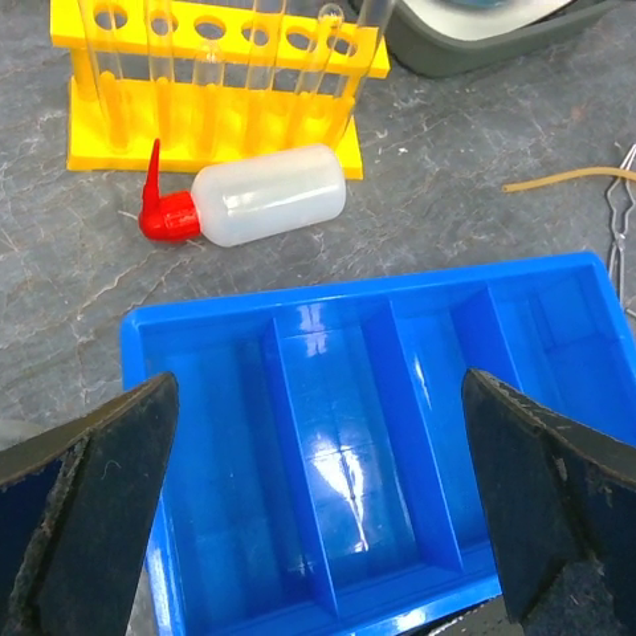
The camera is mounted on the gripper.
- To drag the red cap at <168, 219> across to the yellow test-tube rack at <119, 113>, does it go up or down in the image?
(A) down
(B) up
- B
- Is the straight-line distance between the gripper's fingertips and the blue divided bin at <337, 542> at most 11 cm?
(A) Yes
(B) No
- B
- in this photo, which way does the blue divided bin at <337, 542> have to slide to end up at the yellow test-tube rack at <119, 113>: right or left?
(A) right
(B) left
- B
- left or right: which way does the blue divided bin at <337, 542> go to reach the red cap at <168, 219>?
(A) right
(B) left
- B
